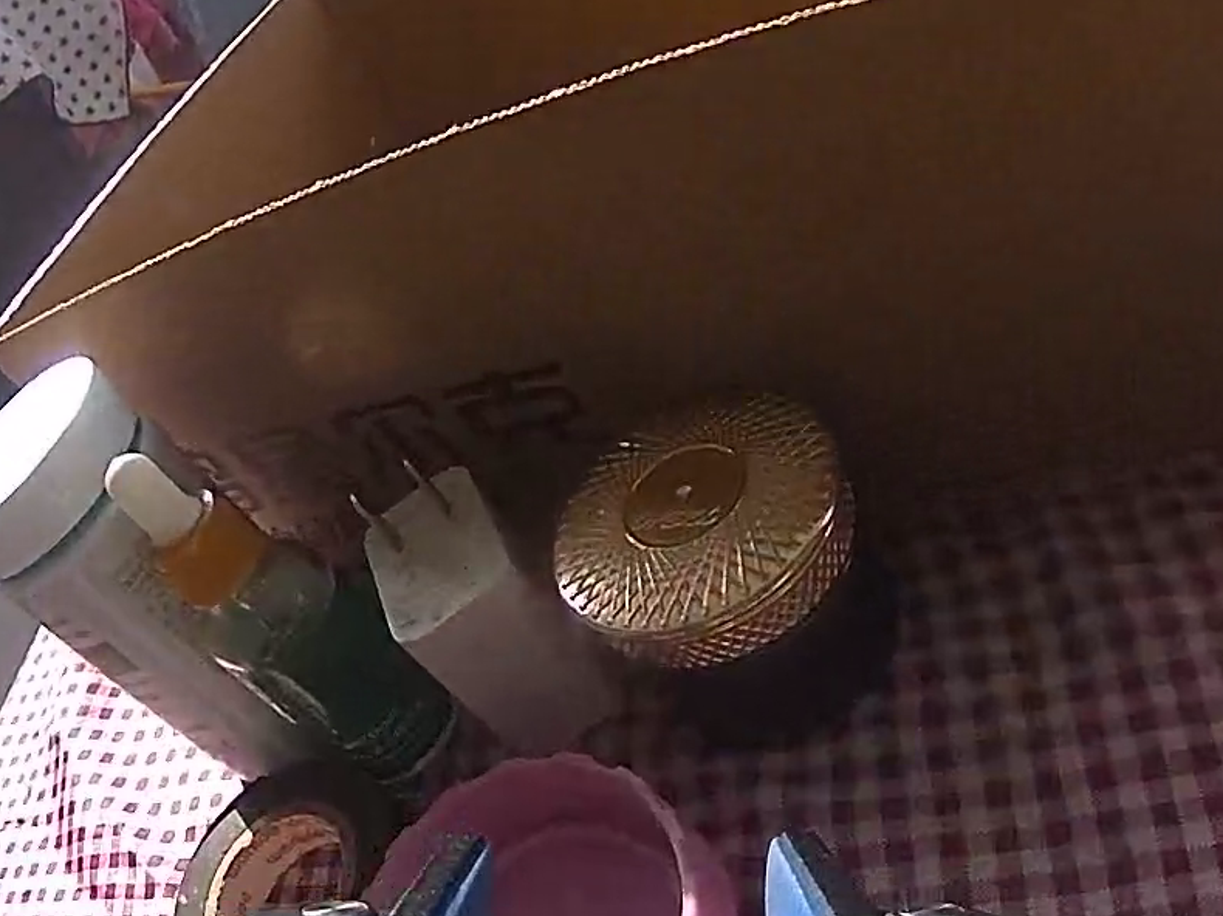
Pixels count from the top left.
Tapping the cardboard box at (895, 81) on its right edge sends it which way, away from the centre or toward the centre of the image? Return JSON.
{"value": "toward the centre"}
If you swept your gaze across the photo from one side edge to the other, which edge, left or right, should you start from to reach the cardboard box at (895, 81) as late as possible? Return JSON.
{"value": "left"}
